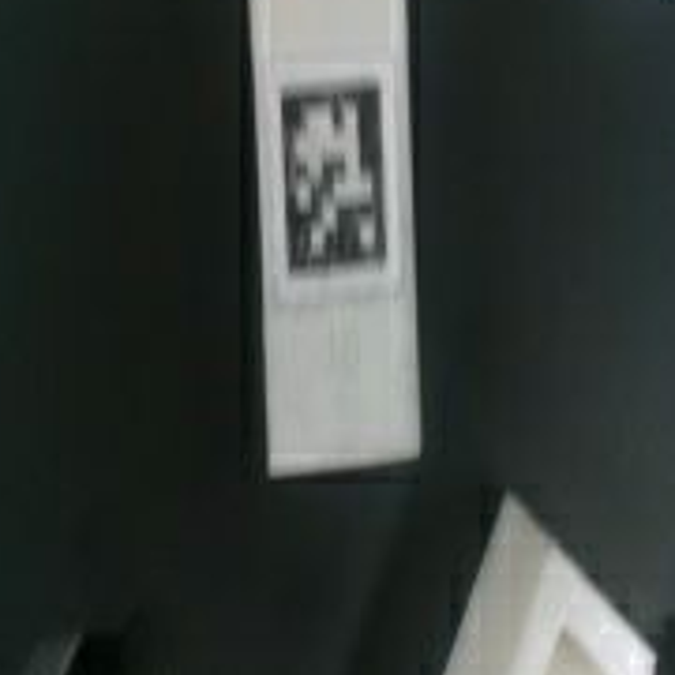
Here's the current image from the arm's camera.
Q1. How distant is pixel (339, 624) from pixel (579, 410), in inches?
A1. 2.6 inches

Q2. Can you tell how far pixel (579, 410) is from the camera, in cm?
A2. 14.6 centimeters

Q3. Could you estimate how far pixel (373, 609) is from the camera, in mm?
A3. 146 millimeters

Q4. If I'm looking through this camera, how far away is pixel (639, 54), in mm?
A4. 145 millimeters

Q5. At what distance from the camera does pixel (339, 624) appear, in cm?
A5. 14.6 centimeters

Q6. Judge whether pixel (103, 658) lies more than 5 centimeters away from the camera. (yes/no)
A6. yes

